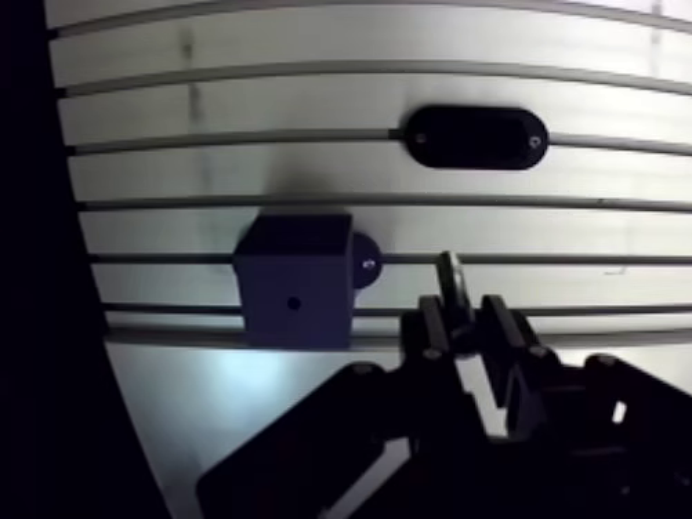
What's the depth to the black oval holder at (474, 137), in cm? 35.8 cm.
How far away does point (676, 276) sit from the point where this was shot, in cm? 40.5 cm.
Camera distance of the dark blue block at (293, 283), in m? 0.354 m.
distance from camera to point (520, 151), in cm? 35.7 cm.
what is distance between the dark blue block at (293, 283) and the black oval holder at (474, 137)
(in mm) 161 mm.
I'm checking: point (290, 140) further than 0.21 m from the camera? Yep.
